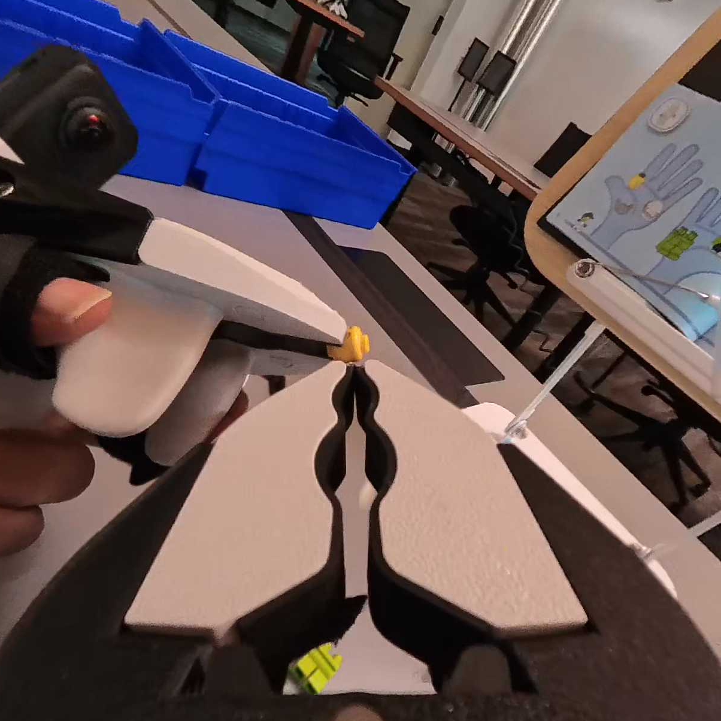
Pixel <3, 308> and pixel <143, 62> differ in depth, and the closer of them is pixel <3, 308>.
Pixel <378, 320> and pixel <470, 73> differ in depth, and the closer of them is pixel <378, 320>.
Pixel <417, 110> and pixel <513, 624> differ in depth, and the closer of them is pixel <513, 624>.
Pixel <653, 318> has a depth from the camera of 0.296 meters.
The direct distance between pixel <417, 110> and pixel <378, 320> works out to 1.792 meters.
As the crow flies, pixel <513, 624> to pixel <3, 308> is 0.120 meters.
